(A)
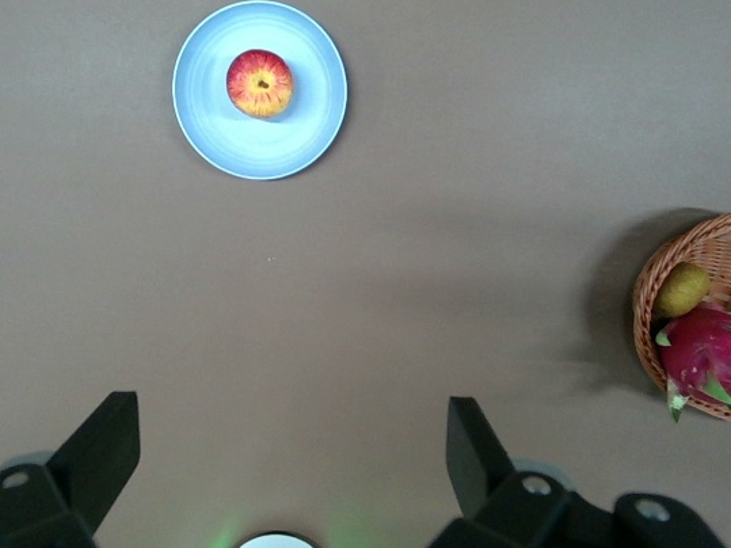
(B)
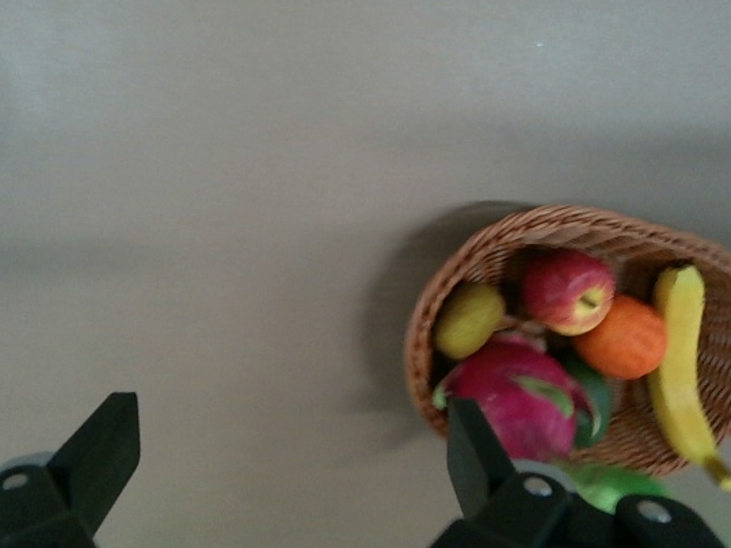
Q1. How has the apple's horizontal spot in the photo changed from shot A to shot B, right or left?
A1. Right.

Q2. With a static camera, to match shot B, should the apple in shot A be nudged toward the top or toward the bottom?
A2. Toward the bottom.

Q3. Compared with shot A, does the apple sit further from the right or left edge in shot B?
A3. Left.

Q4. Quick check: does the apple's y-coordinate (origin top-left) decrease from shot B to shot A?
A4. Yes.

